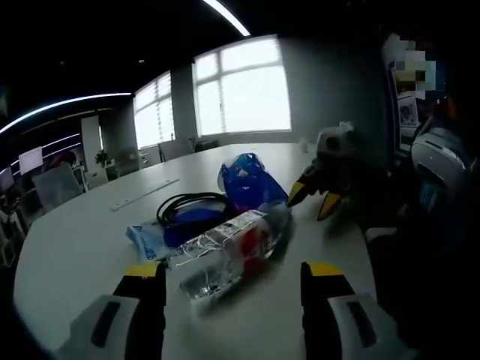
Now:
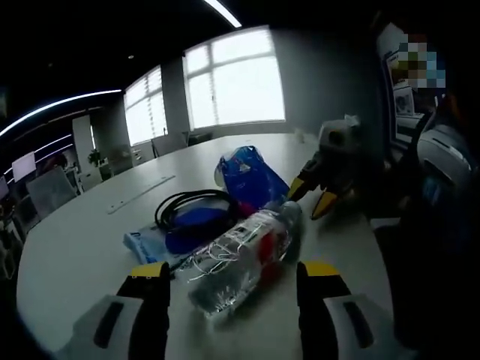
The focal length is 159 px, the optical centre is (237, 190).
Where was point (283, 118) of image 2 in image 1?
[289, 127]
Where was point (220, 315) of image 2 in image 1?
[203, 300]
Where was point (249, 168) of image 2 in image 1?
[247, 174]
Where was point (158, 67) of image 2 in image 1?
[168, 73]
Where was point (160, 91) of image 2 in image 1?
[169, 96]
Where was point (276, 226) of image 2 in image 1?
[260, 224]
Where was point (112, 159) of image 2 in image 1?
[119, 160]
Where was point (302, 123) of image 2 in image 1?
[307, 133]
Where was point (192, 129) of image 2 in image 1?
[199, 136]
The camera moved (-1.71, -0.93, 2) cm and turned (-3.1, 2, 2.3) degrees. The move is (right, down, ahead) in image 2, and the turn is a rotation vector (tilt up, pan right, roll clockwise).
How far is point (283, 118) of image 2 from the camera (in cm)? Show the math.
Same point in image 1: (289, 127)
Lens distortion: too large to triangulate
Estimated depth ~ 217.4 cm
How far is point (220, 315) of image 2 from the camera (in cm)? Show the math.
Same point in image 1: (203, 300)
Lens distortion: too large to triangulate
Estimated depth ~ 11.7 cm
